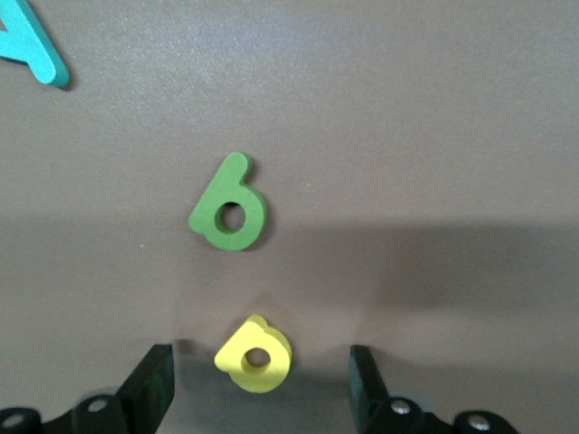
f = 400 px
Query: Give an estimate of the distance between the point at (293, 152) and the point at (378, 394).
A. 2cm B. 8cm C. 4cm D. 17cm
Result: B.
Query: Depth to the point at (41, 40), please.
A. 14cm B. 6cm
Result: A.
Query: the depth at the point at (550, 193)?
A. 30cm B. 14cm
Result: B.
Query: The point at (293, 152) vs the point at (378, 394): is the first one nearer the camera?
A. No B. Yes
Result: A.
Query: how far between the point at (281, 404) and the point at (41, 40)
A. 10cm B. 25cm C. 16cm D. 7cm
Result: C.
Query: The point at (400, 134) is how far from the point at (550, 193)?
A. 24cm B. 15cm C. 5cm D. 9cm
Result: C.
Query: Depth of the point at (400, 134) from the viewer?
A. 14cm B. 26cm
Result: A.
